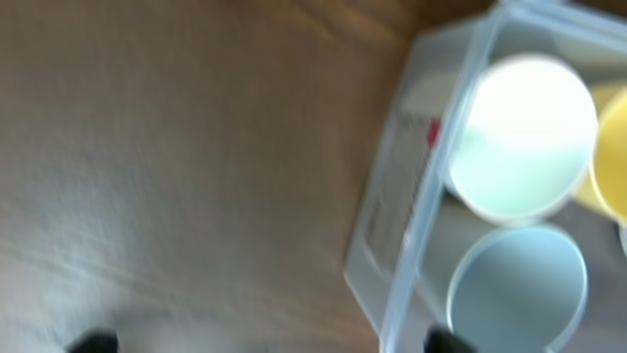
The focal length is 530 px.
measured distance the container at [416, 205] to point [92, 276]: 19.4 cm
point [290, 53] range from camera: 30.6 cm
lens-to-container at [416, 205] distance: 24.0 cm
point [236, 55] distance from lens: 29.7 cm
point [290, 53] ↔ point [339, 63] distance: 3.0 cm
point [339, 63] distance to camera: 31.5 cm
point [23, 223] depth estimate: 28.4 cm
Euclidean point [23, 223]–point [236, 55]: 15.6 cm
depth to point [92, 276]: 30.1 cm
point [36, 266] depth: 29.1 cm
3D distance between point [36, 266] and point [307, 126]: 18.0 cm
